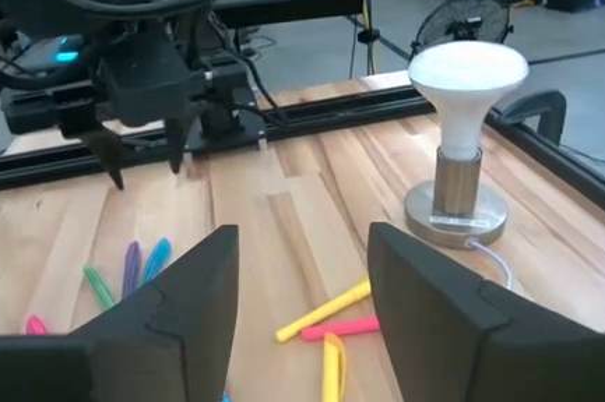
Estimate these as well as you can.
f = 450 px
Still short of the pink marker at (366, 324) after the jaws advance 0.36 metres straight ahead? no
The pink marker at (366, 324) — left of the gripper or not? no
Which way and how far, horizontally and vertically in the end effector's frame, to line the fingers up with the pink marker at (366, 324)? right 0.070 metres / down 0.188 metres
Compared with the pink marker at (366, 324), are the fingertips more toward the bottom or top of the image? top
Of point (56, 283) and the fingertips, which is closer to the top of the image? the fingertips
